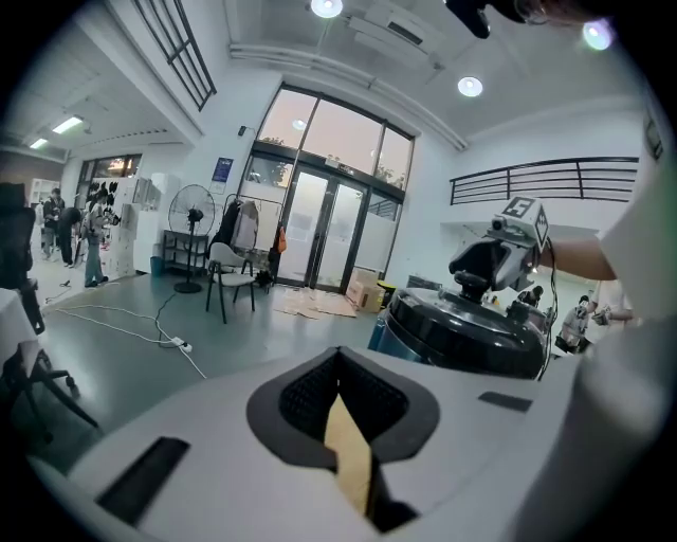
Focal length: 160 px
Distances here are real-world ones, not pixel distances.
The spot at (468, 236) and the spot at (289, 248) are 17.1 ft apart.
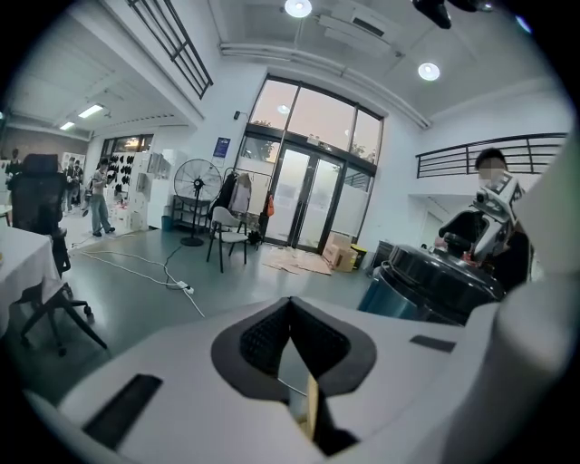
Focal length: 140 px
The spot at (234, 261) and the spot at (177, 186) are 6.1 ft apart.
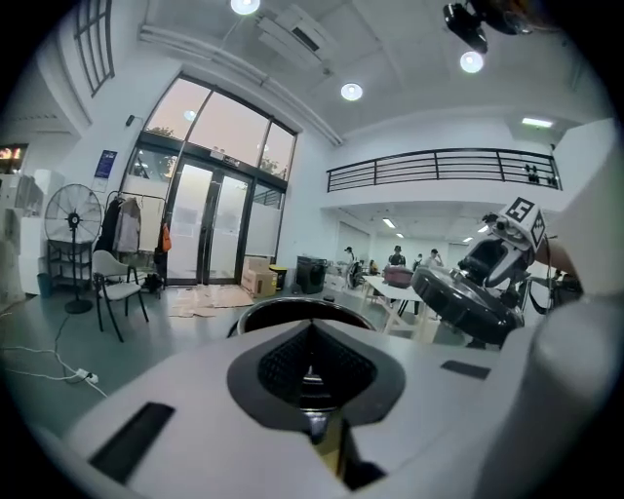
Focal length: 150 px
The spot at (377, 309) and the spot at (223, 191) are 13.6 ft apart.
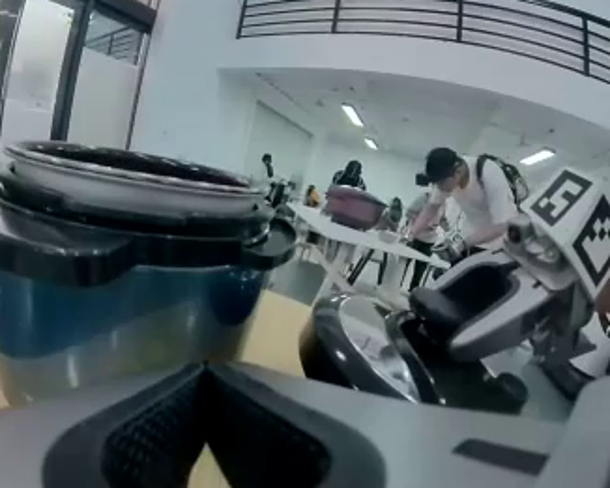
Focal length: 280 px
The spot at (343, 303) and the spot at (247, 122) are 17.2 ft apart.
